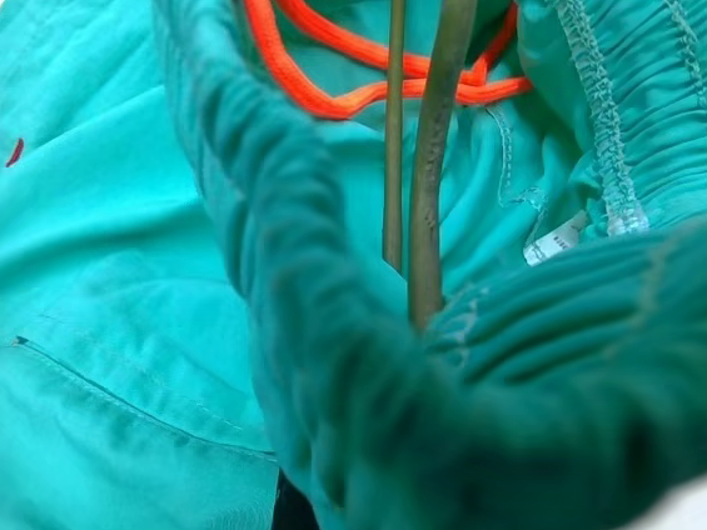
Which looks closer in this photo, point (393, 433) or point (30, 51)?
point (393, 433)

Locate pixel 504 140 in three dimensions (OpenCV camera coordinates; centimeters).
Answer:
(4.4, -3.6, 14.4)

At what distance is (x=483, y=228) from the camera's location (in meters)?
0.140

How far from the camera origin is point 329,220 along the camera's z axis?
8.7 centimetres

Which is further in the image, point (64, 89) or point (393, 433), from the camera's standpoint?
point (64, 89)

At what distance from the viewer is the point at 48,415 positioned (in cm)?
10.2

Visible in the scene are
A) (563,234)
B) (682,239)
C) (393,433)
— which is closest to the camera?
(393,433)

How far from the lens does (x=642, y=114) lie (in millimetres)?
122

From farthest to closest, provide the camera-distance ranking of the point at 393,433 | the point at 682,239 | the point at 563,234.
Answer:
1. the point at 563,234
2. the point at 682,239
3. the point at 393,433

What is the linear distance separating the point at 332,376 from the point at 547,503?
0.035m

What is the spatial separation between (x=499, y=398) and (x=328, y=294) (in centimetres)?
3.2

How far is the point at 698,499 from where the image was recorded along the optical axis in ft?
0.532

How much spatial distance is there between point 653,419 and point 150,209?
11.1 cm

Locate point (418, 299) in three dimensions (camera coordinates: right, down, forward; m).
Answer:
(0.013, 0.007, 0.100)

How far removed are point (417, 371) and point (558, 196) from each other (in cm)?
8.7

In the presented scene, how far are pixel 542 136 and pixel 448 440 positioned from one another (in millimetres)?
107

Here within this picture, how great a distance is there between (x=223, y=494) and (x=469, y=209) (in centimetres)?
9.5

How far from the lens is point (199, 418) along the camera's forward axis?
0.103 meters

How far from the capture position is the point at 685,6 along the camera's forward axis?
0.391ft

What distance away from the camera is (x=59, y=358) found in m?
0.104

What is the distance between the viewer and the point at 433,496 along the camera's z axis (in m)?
0.068

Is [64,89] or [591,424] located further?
[64,89]

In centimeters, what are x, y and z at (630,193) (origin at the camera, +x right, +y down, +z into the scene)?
(6.9, -1.8, 12.5)
